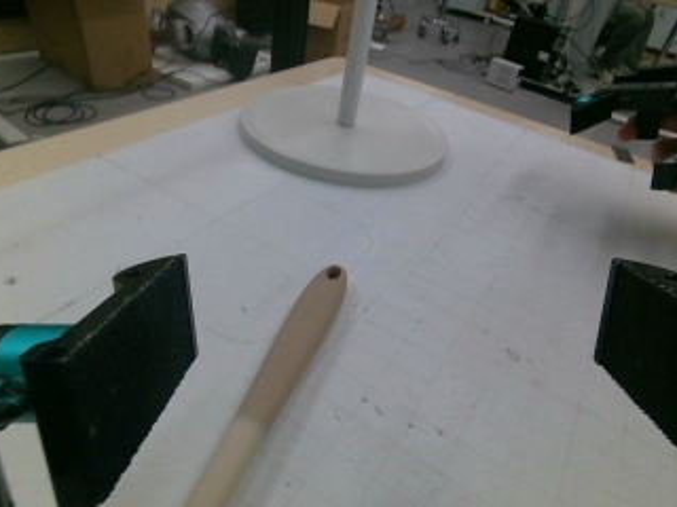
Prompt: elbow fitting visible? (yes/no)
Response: No

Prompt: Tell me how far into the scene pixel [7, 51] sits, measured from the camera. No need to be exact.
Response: Approximately 211 cm.

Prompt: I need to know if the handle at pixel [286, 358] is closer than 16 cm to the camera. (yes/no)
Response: No

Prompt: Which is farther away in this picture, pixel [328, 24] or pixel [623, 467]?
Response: It would be pixel [328, 24].

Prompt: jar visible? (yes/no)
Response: No

